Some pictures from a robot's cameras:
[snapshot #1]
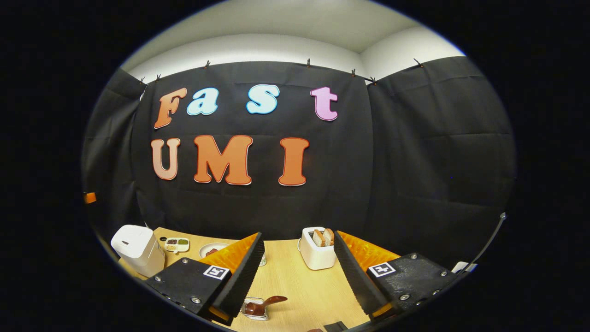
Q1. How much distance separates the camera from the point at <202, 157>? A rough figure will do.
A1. ~740 millimetres.

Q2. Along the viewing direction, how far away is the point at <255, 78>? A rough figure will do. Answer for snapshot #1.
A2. ~755 millimetres.

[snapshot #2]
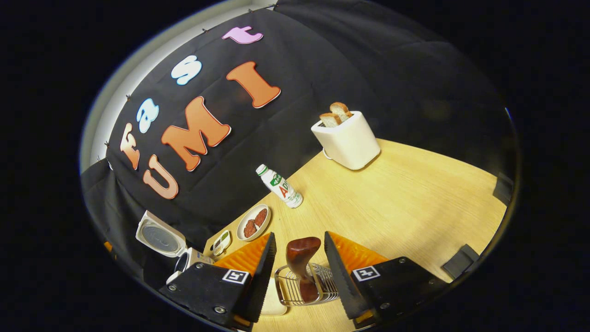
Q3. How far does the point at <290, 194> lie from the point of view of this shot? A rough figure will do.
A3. ~461 millimetres.

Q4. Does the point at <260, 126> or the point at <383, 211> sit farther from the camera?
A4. The point at <260, 126>.

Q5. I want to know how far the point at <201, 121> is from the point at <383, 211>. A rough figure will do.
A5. ~842 millimetres.

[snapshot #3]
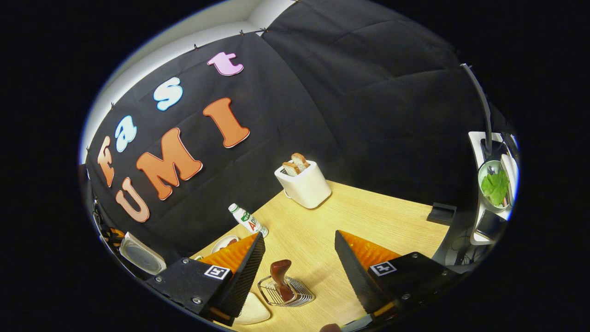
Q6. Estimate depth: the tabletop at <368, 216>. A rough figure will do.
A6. ~346 millimetres.

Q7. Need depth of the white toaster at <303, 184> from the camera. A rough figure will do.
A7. ~469 millimetres.

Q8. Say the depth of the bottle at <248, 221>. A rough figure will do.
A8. ~477 millimetres.

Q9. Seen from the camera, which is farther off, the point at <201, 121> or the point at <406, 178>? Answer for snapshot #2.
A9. The point at <201, 121>.

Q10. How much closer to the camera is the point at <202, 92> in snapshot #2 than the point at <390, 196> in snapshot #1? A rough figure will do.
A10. 199 millimetres.

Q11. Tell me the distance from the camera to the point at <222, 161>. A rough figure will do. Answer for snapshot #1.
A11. ~767 millimetres.

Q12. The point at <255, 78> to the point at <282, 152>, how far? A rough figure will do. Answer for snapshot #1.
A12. ~594 millimetres.

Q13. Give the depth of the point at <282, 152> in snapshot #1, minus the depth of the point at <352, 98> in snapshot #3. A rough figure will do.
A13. 190 millimetres.

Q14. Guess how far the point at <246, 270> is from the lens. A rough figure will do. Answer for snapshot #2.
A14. ~72 millimetres.

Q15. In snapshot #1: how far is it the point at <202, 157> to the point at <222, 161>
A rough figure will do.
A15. ~133 millimetres.

